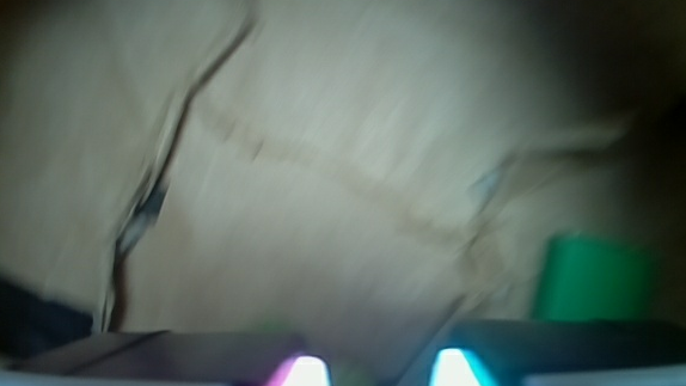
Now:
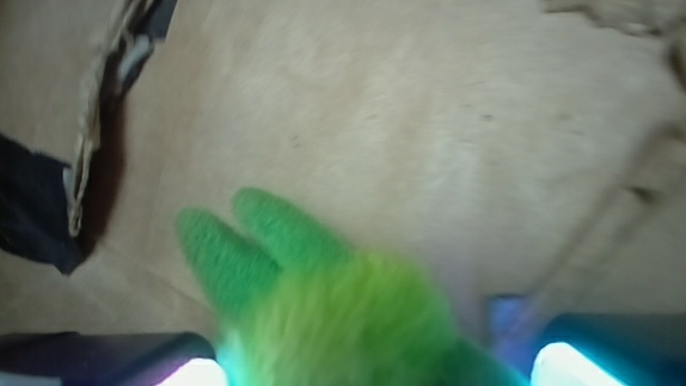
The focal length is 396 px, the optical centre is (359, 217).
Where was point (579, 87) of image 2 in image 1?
[413, 276]
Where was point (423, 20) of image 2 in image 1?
[331, 230]
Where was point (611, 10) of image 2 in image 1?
[432, 234]
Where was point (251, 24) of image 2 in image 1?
[222, 219]
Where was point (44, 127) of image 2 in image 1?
[56, 275]
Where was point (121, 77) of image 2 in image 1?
[123, 245]
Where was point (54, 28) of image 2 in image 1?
[59, 198]
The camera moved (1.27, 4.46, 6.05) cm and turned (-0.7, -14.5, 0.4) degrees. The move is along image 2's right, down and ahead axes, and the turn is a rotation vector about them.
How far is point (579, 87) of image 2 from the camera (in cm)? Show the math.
In image 1: (413, 276)
Lens distortion: too large to triangulate
Estimated depth ≈ 7.4 cm
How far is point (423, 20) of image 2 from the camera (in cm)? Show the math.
In image 1: (331, 230)
Lens distortion: small
With the camera's turn undone = (331, 230) rotated by (0.7, 14.5, -0.4) degrees = (432, 225)
Disparity in y = 225 − 20 = 205 px
Pixels from centre = 225 − 217 = 8 px
Depth = (focal length × move down − pixels from centre × move ahead) ÷ disparity = (396 × 4.46 − 8 × 6.05) ÷ 205 = (1766.16 − 48.4) ÷ 205 = 1717.76 ÷ 205 = 8.4 cm
